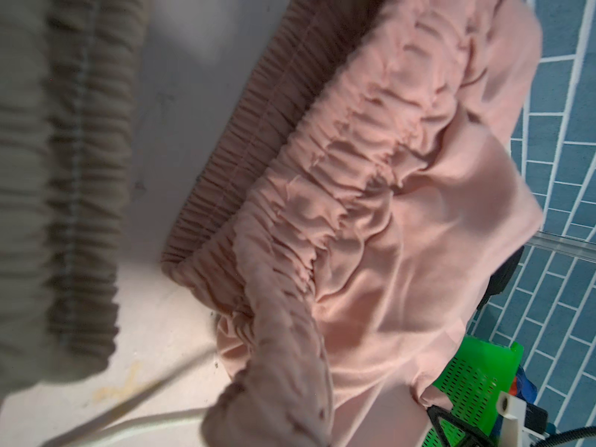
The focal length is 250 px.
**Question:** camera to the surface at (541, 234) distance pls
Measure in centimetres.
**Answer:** 65.8 centimetres

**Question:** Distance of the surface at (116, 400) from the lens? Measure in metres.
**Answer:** 0.095 metres

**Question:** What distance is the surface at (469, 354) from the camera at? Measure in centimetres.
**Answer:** 47.9 centimetres

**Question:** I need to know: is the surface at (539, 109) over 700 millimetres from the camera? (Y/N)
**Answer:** N

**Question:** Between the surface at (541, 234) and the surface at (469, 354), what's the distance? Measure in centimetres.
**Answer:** 39.8 centimetres

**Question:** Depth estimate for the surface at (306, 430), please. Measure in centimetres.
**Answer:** 6.3 centimetres

